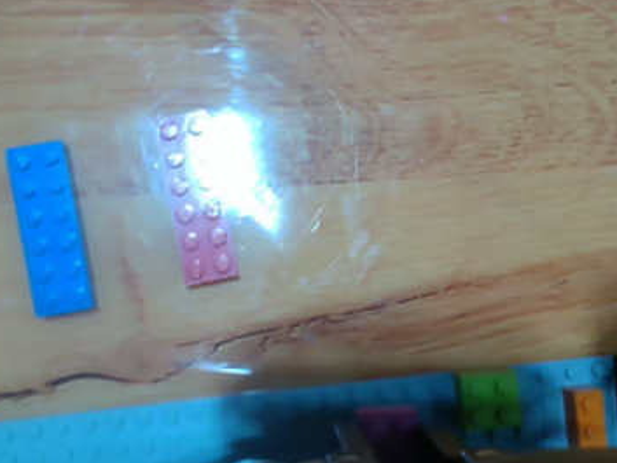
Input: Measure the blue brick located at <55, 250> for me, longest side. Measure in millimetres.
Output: 48
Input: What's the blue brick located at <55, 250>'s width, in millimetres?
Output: 16
